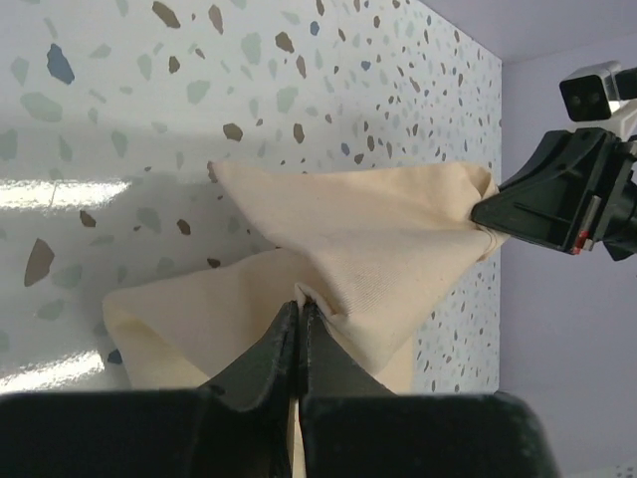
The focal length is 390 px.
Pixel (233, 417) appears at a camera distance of 4.2 cm.
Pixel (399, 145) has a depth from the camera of 51.0 cm.
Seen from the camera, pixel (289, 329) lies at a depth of 11.2 cm.
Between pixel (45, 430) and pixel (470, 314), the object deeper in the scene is pixel (470, 314).
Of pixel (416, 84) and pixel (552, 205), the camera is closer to pixel (552, 205).
